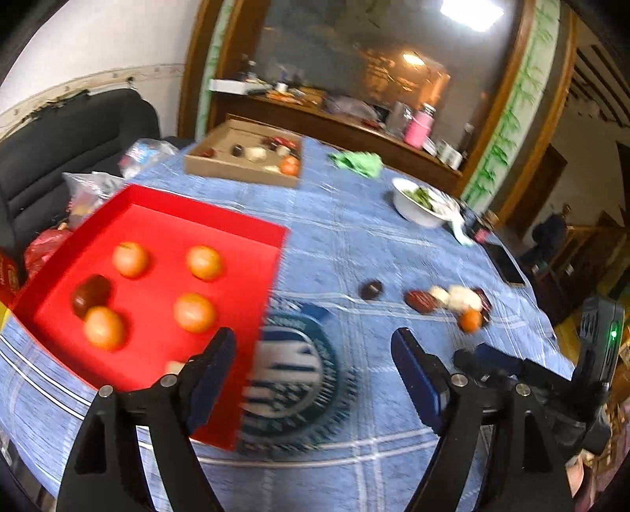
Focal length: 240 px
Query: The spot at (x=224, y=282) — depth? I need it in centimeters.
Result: about 23.4 centimeters
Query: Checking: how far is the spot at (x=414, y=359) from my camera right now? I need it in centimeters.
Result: about 8.3 centimeters
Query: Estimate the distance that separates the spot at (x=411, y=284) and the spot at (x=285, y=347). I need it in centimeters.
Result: about 20.5 centimeters
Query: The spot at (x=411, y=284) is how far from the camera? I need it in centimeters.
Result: about 32.2 centimeters
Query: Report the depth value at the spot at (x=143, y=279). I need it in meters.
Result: about 0.199 meters
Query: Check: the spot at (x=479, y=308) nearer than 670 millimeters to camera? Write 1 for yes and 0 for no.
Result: 1
